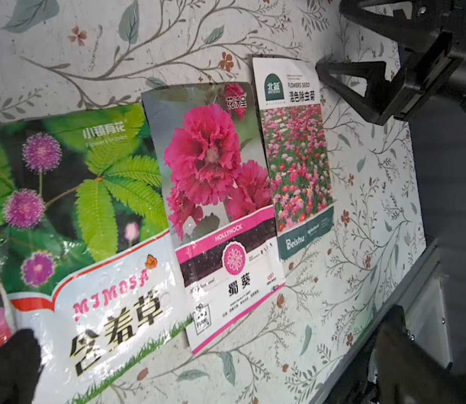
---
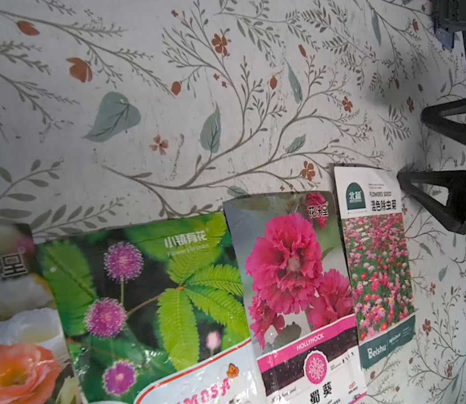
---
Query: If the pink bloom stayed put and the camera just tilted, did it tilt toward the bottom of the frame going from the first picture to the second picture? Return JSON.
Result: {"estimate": "no"}
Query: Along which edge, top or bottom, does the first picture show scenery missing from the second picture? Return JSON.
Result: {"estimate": "bottom"}
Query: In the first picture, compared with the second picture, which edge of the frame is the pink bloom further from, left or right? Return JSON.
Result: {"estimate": "right"}
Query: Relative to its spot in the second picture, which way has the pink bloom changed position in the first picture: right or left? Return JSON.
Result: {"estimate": "left"}
